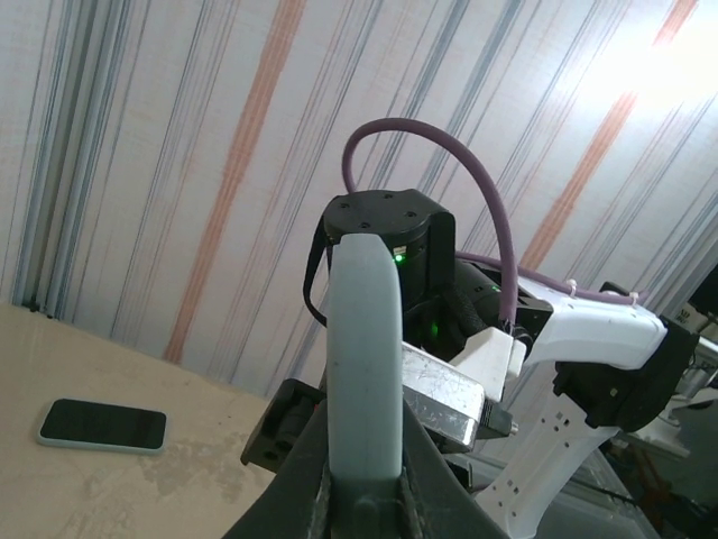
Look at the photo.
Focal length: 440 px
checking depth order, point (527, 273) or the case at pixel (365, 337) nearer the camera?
The case at pixel (365, 337).
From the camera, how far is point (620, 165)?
28.0 in.
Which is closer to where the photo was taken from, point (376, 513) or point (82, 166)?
Point (376, 513).
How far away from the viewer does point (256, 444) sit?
7.9 in.
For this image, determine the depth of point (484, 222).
29.3 in.
